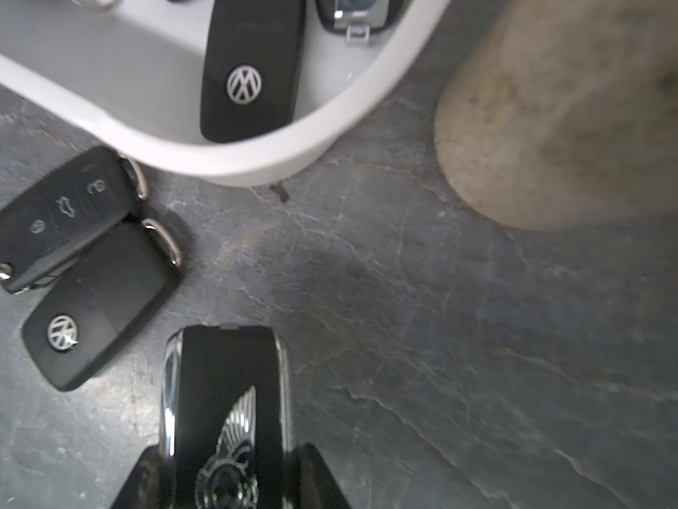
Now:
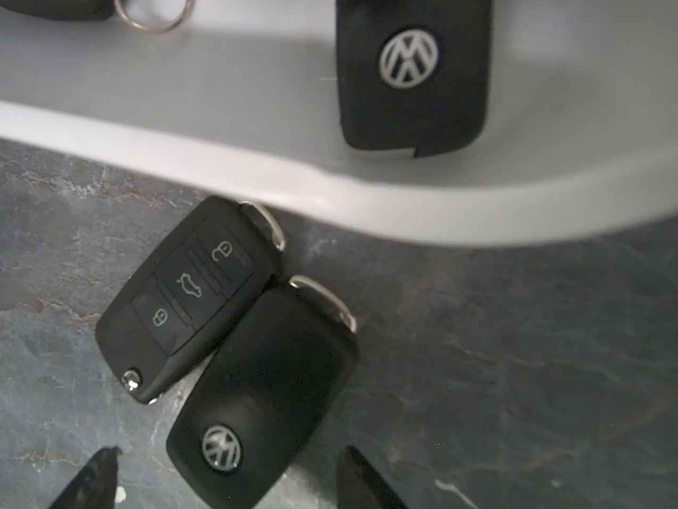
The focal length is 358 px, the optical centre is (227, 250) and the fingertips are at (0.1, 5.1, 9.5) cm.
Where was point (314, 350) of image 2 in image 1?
[145, 272]
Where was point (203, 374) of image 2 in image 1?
[62, 277]
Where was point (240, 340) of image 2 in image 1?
[95, 255]
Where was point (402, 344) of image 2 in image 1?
[212, 284]
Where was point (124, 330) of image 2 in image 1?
[5, 231]
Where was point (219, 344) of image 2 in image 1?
[79, 255]
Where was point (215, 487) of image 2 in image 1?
[52, 362]
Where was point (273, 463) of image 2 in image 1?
[100, 347]
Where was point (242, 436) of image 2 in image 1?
[80, 325]
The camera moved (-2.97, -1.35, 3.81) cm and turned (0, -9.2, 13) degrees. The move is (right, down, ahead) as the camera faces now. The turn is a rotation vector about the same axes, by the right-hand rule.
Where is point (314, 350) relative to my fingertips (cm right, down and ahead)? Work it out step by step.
Match in image 1: (145, 272)
Lens distortion: small
With the camera's turn undone = (145, 272) rotated by (0, 9.2, -13) degrees = (210, 283)
Parallax in x = 210 - 314 = -104 px
Pixels from centre = 210 - 227 = -17 px
Depth = (focal length * move right - pixels from centre * move ahead) / parallax = (358 * (-2.97) - (-17) * 3.81) / (-104) = (-1063.26 - (-64.77)) / (-104) = -998.49 / (-104) = 9.6 cm
Right of the camera: about 2.3 cm
Down from the camera: about 2.5 cm
From the fingertips = (right, down, depth) - fingertips = (2.3, 2.5, 9.6) - (0.1, 5.1, 9.5) = (2.2, -2.6, 0.1) cm
Between the fingers? no
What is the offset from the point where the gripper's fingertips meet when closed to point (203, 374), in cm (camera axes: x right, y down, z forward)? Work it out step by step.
Match in image 1: (62, 277)
Lens distortion: small
With the camera's turn undone = (62, 277) rotated by (0, 9.2, -13) degrees = (136, 304)
Parallax in y = 304 - 374 = -70 px
Pixels from centre = 304 - 250 = 54 px
Depth = (focal length * move down - pixels from centre * move ahead) / parallax = (358 * (-1.35) - 54 * 3.81) / (-70) = (-483.3 - 205.74) / (-70) = -689.04 / (-70) = 9.8 cm
Right of the camera: about -0.7 cm
Down from the camera: about 3.2 cm
From the fingertips = (right, down, depth) - fingertips = (-0.7, 3.2, 9.8) - (0.1, 5.1, 9.5) = (-0.8, -1.9, 0.3) cm
Between the fingers? maybe
